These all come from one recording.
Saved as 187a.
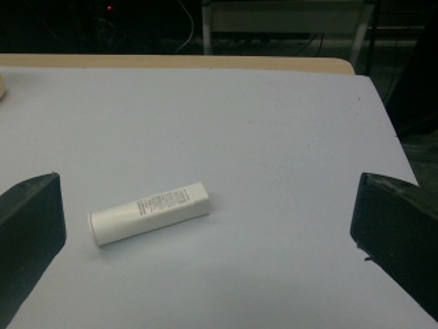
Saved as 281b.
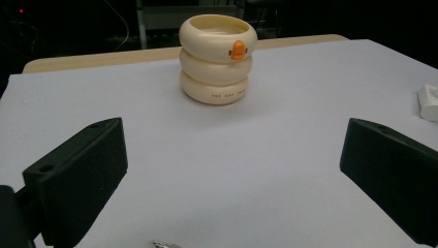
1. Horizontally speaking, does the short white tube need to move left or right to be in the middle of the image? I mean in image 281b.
left
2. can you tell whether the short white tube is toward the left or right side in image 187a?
left
